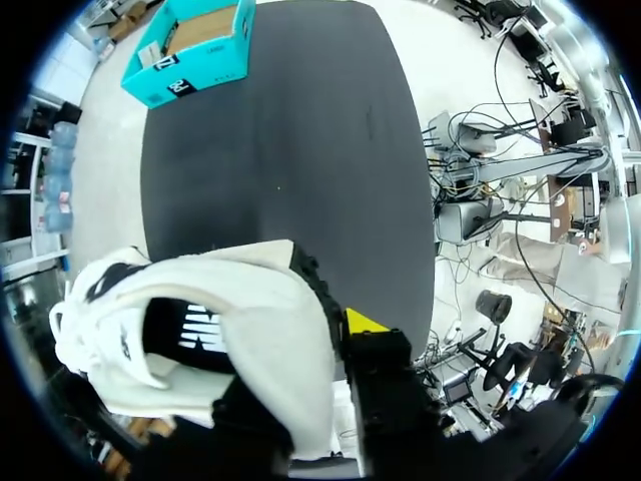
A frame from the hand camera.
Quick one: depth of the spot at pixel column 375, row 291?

Around 46.6 cm.

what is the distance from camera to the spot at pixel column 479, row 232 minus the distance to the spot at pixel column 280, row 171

55.0 cm behind.

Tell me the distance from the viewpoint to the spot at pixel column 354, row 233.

44.4 cm.

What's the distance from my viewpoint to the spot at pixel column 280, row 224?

Somewhere near 42.1 cm.

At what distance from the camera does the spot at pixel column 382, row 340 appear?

Its depth is about 7.8 cm.

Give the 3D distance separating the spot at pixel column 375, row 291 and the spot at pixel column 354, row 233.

Around 14.4 cm, point to point.

